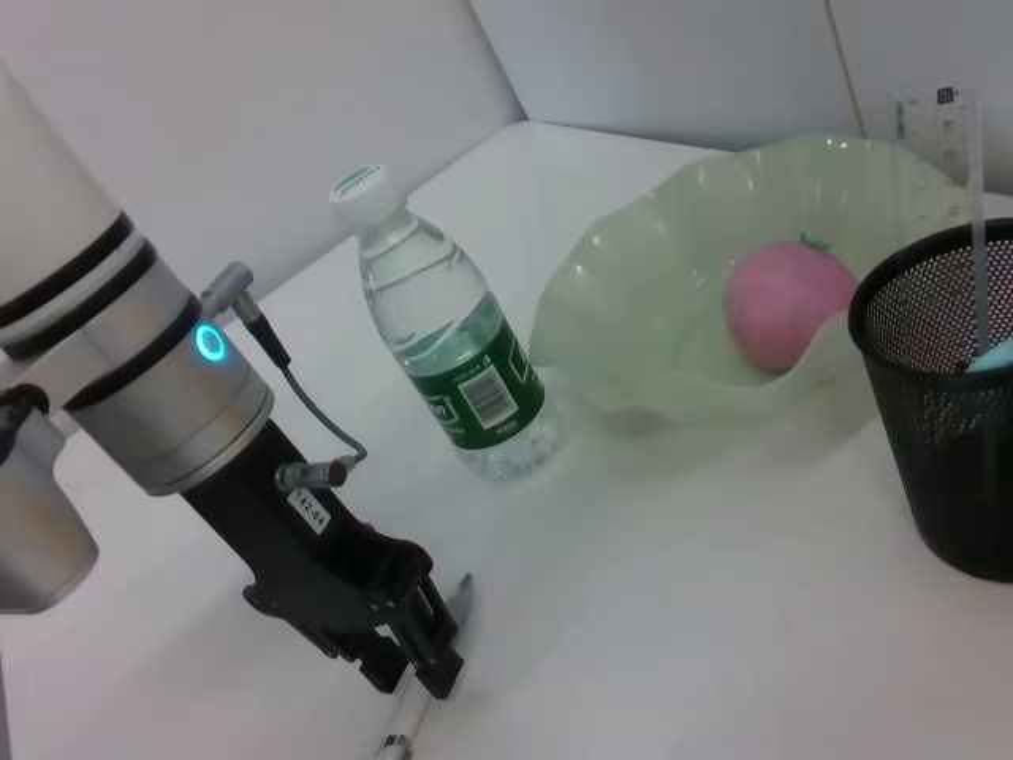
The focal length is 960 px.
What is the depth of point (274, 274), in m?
0.889
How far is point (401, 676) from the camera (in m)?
0.431
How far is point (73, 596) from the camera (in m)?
0.625
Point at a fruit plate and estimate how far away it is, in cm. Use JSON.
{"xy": [633, 333], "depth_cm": 54.9}
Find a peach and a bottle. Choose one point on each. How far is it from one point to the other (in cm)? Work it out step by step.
Peach: pixel (790, 306), depth: about 44.8 cm
Bottle: pixel (445, 347), depth: about 46.8 cm
Gap across the image: about 16.3 cm
Depth gap = 46.8 - 44.8 = 2.0 cm
Distance = sqrt(gap across the image^2 + depth gap^2) = sqrt(16.3^2 + 2.0^2) = 16.4 cm
